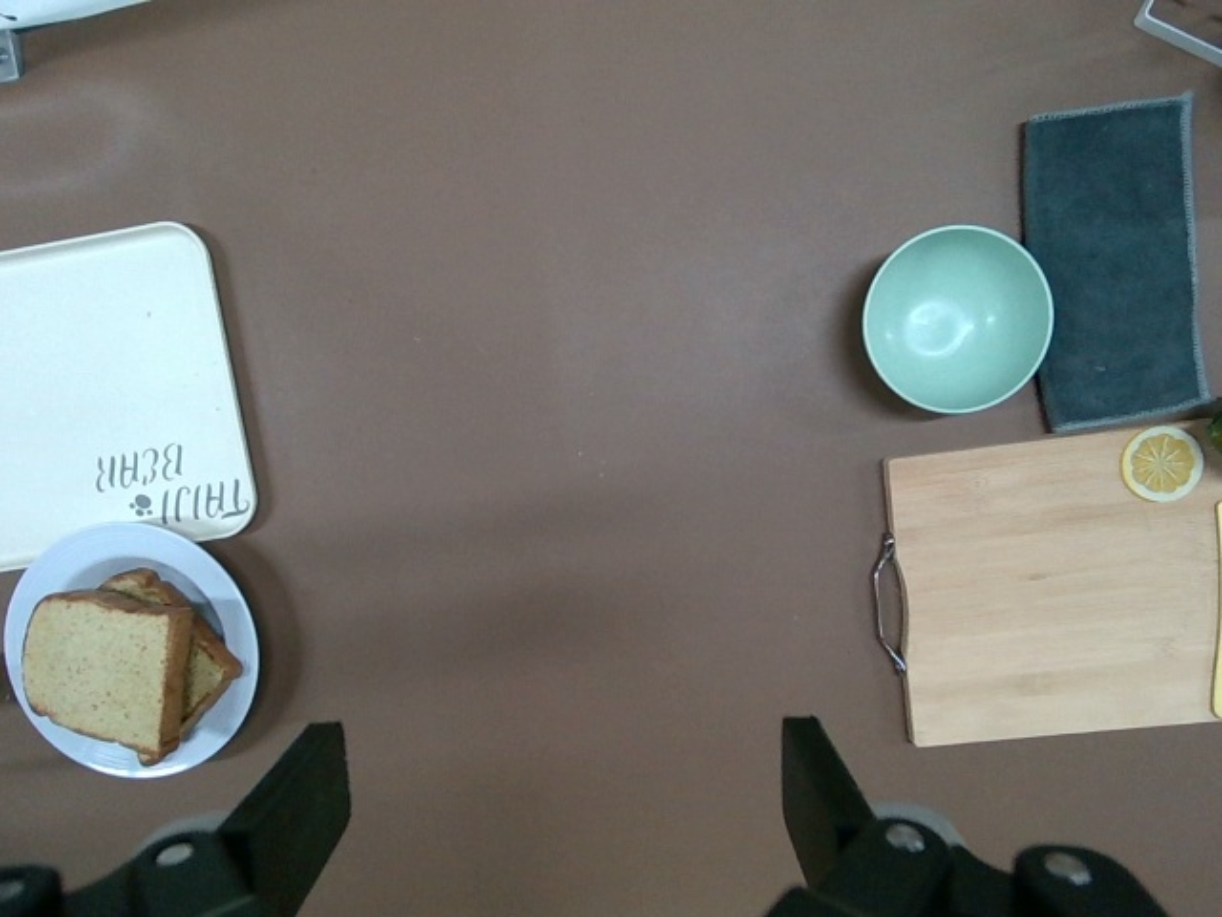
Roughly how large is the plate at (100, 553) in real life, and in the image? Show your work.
Physical size ≈ 22.0 cm
Edges: (38, 557), (224, 743)
Size in the image = sqrt((224 - 38)^2 + (743 - 557)^2) = 263 px
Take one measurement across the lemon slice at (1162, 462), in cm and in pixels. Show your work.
Physical size ≈ 5.8 cm
Edges: (1162, 426), (1162, 501)
Size in the image = 501 - 426 = 75 px
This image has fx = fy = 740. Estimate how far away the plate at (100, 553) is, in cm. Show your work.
Depth = focal length * physical size / size in the image = 740 * 22.0 / 263 = 61.9 cm
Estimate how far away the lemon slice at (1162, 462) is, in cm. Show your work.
Depth = focal length * physical size / size in the image = 740 * 5.8 / 75 = 57.2 cm
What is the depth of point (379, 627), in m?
0.627
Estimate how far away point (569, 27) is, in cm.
57.7
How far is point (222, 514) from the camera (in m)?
0.624
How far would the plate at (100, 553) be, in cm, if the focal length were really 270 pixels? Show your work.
Depth = focal length * physical size / size in the image = 270 * 22.0 / 263 = 22.6 cm
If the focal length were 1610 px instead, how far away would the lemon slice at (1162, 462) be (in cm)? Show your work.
Depth = focal length * physical size / size in the image = 1610 * 5.8 / 75 = 124.5 cm
